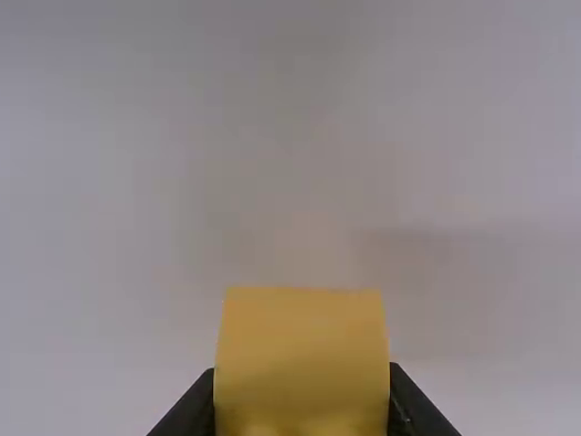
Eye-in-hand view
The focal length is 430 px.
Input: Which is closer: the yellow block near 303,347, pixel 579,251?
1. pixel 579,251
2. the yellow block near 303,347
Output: 2
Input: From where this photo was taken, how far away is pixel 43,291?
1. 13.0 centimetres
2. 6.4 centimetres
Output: 1
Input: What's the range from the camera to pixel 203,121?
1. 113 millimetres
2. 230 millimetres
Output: 1
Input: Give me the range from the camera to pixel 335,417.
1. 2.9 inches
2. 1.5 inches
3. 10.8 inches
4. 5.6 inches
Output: 1
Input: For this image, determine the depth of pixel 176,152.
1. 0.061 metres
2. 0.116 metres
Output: 2
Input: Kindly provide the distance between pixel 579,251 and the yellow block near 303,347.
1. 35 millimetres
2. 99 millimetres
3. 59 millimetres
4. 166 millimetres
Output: 2
